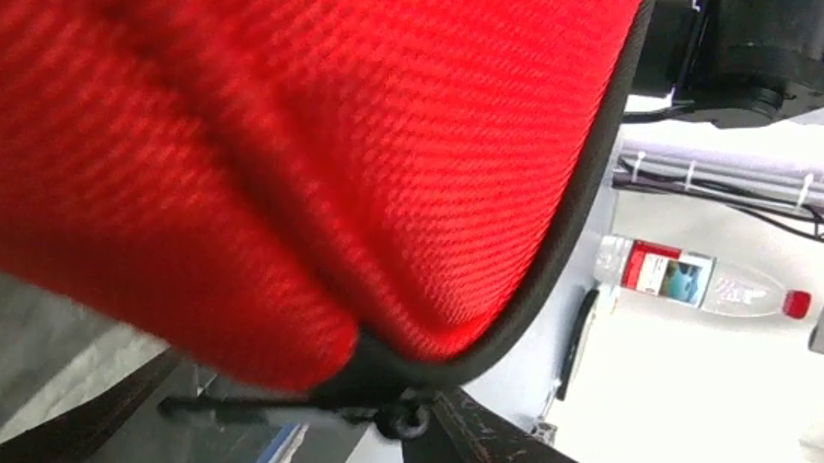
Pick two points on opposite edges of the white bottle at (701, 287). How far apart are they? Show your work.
Actual span ≈ 6.1 cm
Edge pixels: (696, 307), (710, 256)
Span in the image = √((710 − 696)² + (307 − 256)²) = 53 px
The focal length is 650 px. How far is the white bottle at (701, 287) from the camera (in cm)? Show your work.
Depth = focal length × actual span ÷ span in the image = 650 × 6.1 ÷ 53 = 74.8 cm
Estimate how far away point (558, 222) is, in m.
0.090
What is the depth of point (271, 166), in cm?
5.7
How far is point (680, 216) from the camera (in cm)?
77.9
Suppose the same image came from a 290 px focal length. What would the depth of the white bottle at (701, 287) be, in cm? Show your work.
Depth = focal length × actual span ÷ span in the image = 290 × 6.1 ÷ 53 = 33.4 cm
